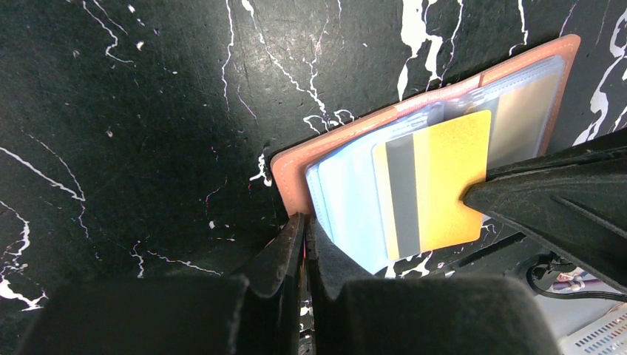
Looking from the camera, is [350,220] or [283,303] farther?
[350,220]

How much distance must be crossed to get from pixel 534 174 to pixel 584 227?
31 mm

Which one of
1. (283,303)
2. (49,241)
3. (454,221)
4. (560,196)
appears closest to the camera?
(283,303)

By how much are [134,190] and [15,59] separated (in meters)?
0.05

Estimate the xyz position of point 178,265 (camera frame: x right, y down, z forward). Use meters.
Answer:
(-0.057, 0.037, 0.139)

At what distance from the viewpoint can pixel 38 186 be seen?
0.10m

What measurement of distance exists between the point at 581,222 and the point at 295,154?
13.1 cm

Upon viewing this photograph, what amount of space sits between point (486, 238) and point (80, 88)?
0.853ft

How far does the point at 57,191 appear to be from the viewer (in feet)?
0.34

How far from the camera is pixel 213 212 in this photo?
0.13 m

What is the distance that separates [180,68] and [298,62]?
1.53 inches

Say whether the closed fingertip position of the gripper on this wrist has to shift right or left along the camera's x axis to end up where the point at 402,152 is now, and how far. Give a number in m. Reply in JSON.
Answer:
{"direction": "right", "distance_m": 0.044}

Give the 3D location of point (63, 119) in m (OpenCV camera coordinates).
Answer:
(-0.072, -0.018, 0.093)

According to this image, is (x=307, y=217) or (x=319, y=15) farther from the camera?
(x=307, y=217)

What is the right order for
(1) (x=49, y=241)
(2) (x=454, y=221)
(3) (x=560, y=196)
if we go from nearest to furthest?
(1) (x=49, y=241) < (3) (x=560, y=196) < (2) (x=454, y=221)

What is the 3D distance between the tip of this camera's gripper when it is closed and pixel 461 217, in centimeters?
9.1

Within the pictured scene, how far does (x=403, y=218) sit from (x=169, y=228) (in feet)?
0.37

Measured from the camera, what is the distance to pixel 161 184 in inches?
4.55

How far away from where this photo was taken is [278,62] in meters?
0.11

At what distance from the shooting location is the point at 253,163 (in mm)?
126

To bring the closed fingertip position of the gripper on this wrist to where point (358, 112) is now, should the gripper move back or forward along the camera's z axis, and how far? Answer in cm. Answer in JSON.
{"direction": "back", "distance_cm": 1.8}

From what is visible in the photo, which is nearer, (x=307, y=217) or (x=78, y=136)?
(x=78, y=136)

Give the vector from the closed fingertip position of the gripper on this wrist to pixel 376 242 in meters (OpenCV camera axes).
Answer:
(0.039, 0.015, 0.019)

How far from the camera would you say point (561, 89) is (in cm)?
16.4

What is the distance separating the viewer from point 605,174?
0.13 meters

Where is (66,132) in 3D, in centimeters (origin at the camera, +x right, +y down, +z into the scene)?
(-7.2, -1.4, 9.5)

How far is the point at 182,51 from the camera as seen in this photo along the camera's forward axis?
9.5cm
